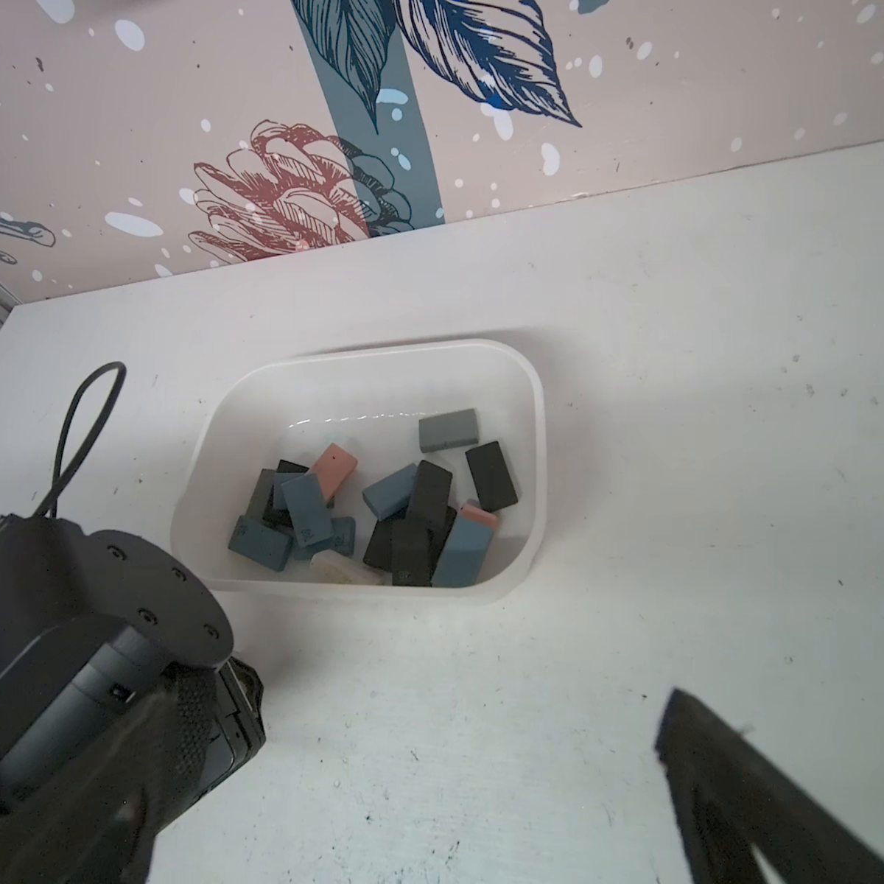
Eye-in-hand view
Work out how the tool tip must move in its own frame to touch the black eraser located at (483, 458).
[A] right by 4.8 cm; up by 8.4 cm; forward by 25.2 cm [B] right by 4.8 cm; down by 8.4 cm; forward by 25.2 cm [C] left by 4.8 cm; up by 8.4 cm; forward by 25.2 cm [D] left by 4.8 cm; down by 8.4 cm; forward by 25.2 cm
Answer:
[B] right by 4.8 cm; down by 8.4 cm; forward by 25.2 cm
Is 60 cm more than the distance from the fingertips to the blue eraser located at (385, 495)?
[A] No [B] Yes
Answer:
[B] Yes
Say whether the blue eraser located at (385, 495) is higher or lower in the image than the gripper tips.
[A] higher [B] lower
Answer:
[A] higher
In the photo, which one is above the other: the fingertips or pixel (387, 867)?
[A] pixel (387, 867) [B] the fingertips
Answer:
[B] the fingertips
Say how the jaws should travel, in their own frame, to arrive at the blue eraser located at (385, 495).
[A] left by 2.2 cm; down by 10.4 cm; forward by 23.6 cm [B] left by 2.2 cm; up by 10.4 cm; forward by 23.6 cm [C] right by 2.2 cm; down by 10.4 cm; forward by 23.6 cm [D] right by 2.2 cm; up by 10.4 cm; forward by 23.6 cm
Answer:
[A] left by 2.2 cm; down by 10.4 cm; forward by 23.6 cm
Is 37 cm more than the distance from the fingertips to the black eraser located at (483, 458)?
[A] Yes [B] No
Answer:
[A] Yes
